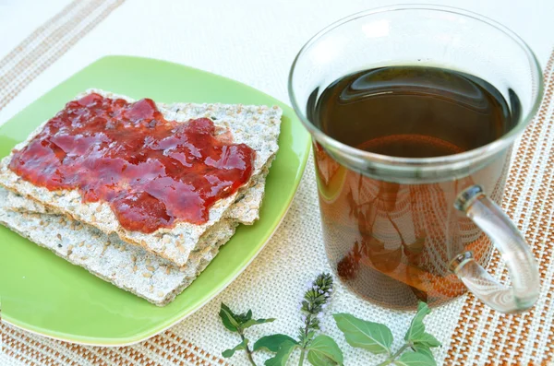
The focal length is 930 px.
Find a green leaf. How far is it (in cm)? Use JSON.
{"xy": [365, 334], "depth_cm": 33.9}
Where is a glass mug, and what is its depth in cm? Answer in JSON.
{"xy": [421, 196], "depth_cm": 30.4}
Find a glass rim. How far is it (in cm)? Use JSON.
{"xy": [422, 160], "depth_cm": 28.2}
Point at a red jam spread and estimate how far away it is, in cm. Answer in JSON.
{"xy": [135, 160], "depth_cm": 39.0}
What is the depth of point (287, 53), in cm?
50.2
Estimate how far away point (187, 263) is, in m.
0.370
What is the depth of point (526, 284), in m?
0.291
